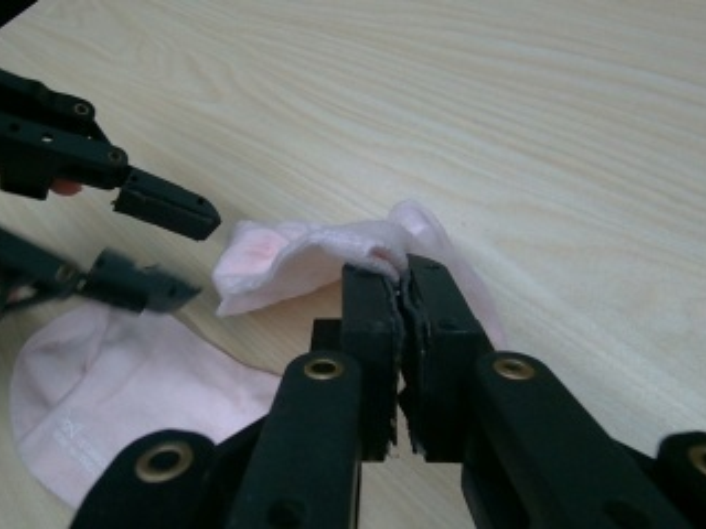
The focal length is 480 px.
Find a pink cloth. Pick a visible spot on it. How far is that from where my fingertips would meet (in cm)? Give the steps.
Where the fingertips would meet: at (385, 292), depth ≈ 11.2 cm
Pink cloth: at (120, 378), depth ≈ 20.1 cm
Ahead = object depth − fingertip depth = 20.1 − 11.2 = 8.9 cm
Right of the fingertips ≈ -10.5 cm
Down from the fingertips ≈ 4.2 cm
Total distance = √(ahead² + right² + down²) = √(8.9² + (-10.5)² + 4.2²) = 14.4 cm
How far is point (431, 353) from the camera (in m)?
0.076
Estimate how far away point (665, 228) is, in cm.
19.7
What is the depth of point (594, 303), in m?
0.188
